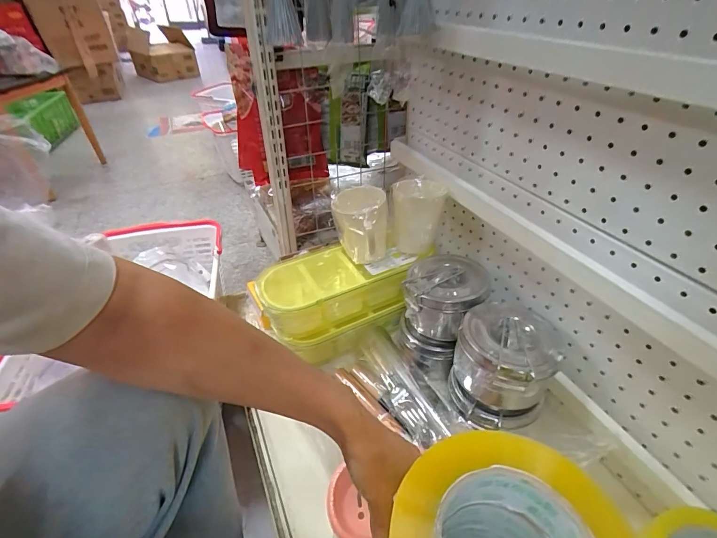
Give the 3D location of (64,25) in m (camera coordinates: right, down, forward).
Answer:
(-1.446, -1.197, 1.851)

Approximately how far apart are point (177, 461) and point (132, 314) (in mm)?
126

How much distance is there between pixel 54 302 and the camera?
0.734ft

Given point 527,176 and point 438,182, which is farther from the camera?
point 438,182

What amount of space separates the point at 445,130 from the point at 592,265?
1.040ft

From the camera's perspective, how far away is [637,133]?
0.353 meters

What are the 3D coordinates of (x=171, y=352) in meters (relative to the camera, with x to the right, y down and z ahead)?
(-0.134, 0.060, 0.270)

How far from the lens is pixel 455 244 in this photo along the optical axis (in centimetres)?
68.2

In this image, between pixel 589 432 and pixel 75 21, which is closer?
pixel 589 432

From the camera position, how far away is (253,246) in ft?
3.998

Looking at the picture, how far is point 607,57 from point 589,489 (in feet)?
1.146

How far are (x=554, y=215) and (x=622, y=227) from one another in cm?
8.1

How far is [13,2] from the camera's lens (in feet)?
6.090

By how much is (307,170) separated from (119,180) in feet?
3.932

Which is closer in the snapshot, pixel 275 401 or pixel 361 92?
pixel 275 401

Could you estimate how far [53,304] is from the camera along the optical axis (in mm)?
224

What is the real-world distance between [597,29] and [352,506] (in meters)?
0.571

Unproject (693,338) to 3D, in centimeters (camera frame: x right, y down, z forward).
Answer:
(30.9, 6.4, 34.8)

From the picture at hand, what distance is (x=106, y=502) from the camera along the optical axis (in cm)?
26.6

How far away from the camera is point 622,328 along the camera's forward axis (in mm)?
419

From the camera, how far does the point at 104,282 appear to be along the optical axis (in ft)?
0.801

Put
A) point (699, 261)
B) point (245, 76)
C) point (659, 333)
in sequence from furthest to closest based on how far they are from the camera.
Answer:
point (245, 76), point (659, 333), point (699, 261)

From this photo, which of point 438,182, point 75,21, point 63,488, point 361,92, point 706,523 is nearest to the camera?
point 63,488
